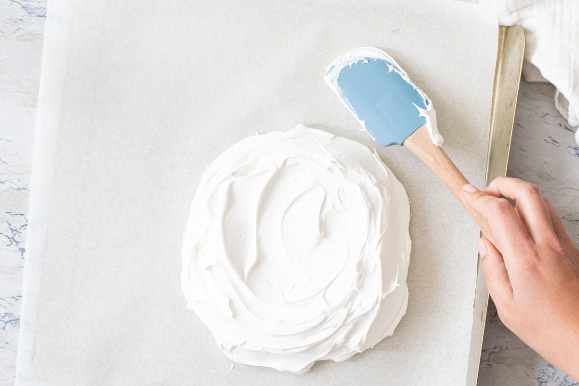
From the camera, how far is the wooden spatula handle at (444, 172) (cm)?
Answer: The wooden spatula handle at (444, 172) sits about 44.4cm away.
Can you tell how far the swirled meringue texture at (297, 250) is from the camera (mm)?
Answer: Looks like 447mm.
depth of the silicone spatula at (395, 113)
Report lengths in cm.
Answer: It's 45.9cm away.
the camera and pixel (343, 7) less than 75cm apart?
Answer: Yes
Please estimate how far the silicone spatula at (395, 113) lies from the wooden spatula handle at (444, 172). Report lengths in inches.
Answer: They're about 2.5in apart.
